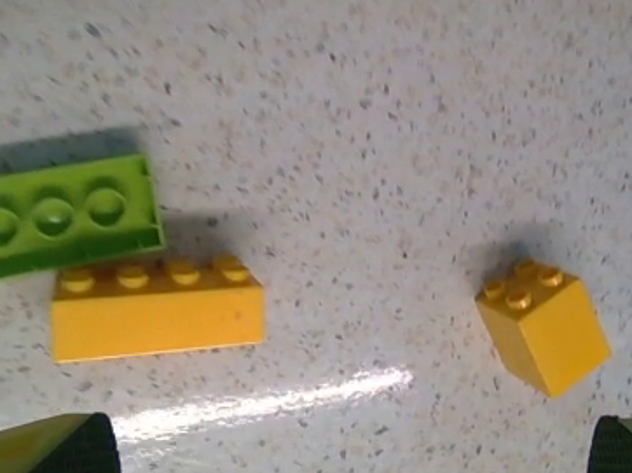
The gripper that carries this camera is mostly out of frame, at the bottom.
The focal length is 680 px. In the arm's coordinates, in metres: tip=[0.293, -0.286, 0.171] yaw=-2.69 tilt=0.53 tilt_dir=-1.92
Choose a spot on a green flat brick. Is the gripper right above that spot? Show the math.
Green flat brick: pixel (48, 215)
Going straight down, the gripper lands at: (195, 266)
Error right in the image ~ -0.043 m
Error up in the image ~ 0.016 m
Image right, in the arm's axes = (cos(yaw), sin(yaw)) = (cos(-2.69), sin(-2.69)) = (-0.900, -0.436)
Image up, in the arm's axes = (-sin(yaw), cos(yaw)) = (0.436, -0.900)
Move = error right * image right + error up * image up = -0.043 * (-0.900, -0.436) + 0.016 * (0.436, -0.900) = (0.046, 0.004) m
New position = tip + move = (0.293, -0.286) + (0.046, 0.004) = (0.339, -0.282) m
Length of the move = sqrt(0.046**2 + 0.004**2) = 0.046 m
Lined up (within 0.02 m)? 0.046 >= 0.02, so no
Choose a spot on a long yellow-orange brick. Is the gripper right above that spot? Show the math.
Long yellow-orange brick: pixel (156, 309)
Going straight down, the gripper lands at: (195, 266)
Error right in the image ~ -0.013 m
Error up in the image ~ -0.010 m
Image right, in the arm's axes = (cos(yaw), sin(yaw)) = (cos(-2.69), sin(-2.69)) = (-0.900, -0.436)
Image up, in the arm's axes = (-sin(yaw), cos(yaw)) = (0.436, -0.900)
Move = error right * image right + error up * image up = -0.013 * (-0.900, -0.436) + (-0.010) * (0.436, -0.900) = (0.007, 0.015) m
New position = tip + move = (0.293, -0.286) + (0.007, 0.015) = (0.300, -0.271) m
Length of the move = sqrt(0.007**2 + 0.015**2) = 0.017 m
Lined up (within 0.02 m)? 0.017 < 0.02, so yes
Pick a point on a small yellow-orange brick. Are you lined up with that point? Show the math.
Small yellow-orange brick: pixel (542, 327)
Going straight down, the gripper lands at: (195, 266)
Error right in the image ~ 0.127 m
Error up in the image ~ -0.032 m
Image right, in the arm's axes = (cos(yaw), sin(yaw)) = (cos(-2.69), sin(-2.69)) = (-0.900, -0.436)
Image up, in the arm's axes = (-sin(yaw), cos(yaw)) = (0.436, -0.900)
Move = error right * image right + error up * image up = 0.127 * (-0.900, -0.436) + (-0.032) * (0.436, -0.900) = (-0.128, -0.027) m
New position = tip + move = (0.293, -0.286) + (-0.128, -0.027) = (0.165, -0.313) m
Length of the move = sqrt((-0.128)**2 + (-0.027)**2) = 0.131 m
Lined up (within 0.02 m)? 0.131 >= 0.02, so no
